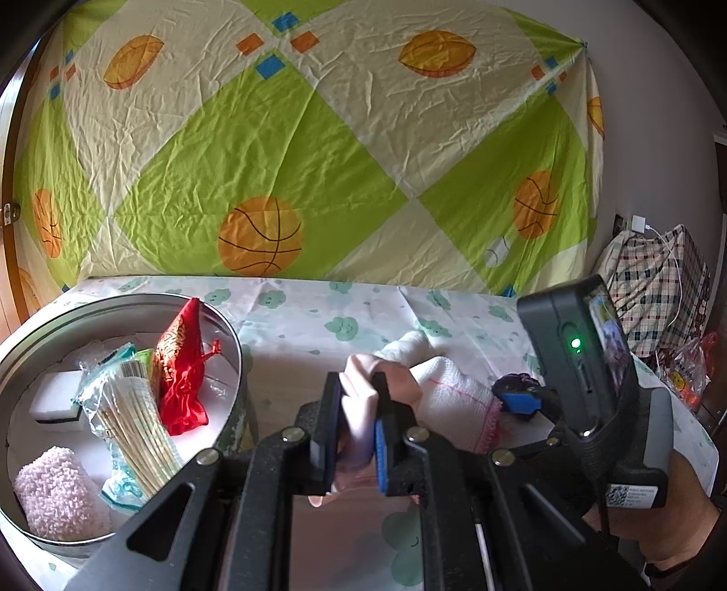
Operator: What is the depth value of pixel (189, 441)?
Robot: Around 16 cm.
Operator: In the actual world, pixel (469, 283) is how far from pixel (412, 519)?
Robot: Just about 48 cm.
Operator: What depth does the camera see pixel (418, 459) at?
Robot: About 7 cm.
